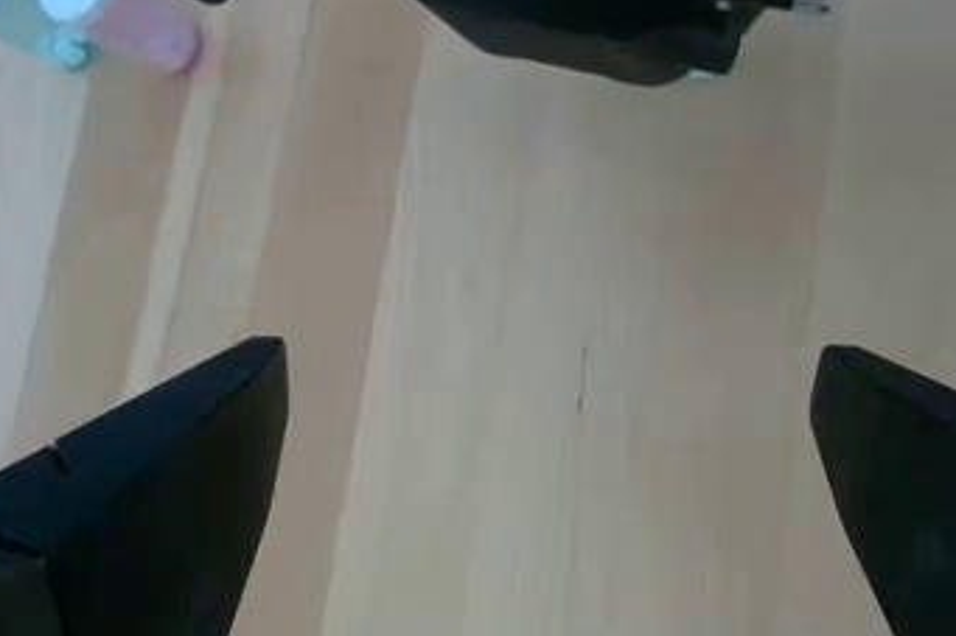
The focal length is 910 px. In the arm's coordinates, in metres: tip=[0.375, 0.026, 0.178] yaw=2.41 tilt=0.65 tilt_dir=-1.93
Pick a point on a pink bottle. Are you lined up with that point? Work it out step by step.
Pink bottle: at (71, 15)
Going straight down, the gripper lands at: (664, 436)
Gap right in the image ≈ -0.180 m
Gap up in the image ≈ 0.134 m
Image right, in the arm's axes = (cos(yaw), sin(yaw)) = (cos(2.41), sin(2.41)) = (-0.744, 0.668)
Image up, in the arm's axes = (-sin(yaw), cos(yaw)) = (-0.668, -0.744)
Move = gap right × image right + gap up × image up = -0.180 × (-0.744, 0.668) + 0.134 × (-0.668, -0.744) = (0.044, -0.220) m
Target = tip + move = (0.375, 0.026) + (0.044, -0.220) = (0.419, -0.194) m
Distance to move = √(0.044² + (-0.220)²) = 0.224 m
Lined up (within 0.02 m)? 0.224 ≥ 0.02, so no
